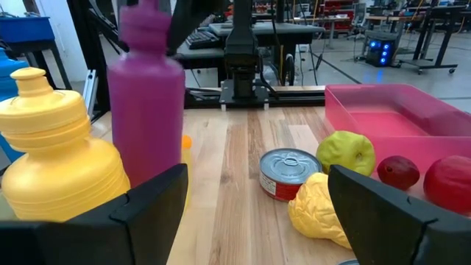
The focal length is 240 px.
To place the yellow bottle near column 68, row 177 at the purple bottle near column 146, row 76, which direction across the image would it travel, left or right? Answer: right
Answer farther or closer: relative to the camera, which way must the can near column 288, row 164 move to reach the yellow bottle near column 68, row 177? Answer: closer
If the can near column 288, row 164 stays put, which way does the yellow bottle near column 68, row 177 go to reach it, right or left? Answer: right
Image-space vertical direction needed to move the purple bottle near column 146, row 76 onto the can near column 288, row 164: up or down? Answer: down
Which is it for the purple bottle near column 146, row 76 to reach the can near column 288, row 164: farther from the camera, or closer to it? Answer: farther
Toward the purple bottle near column 146, row 76, does the yellow bottle near column 68, row 177 need to move up or down in the image? Answer: up
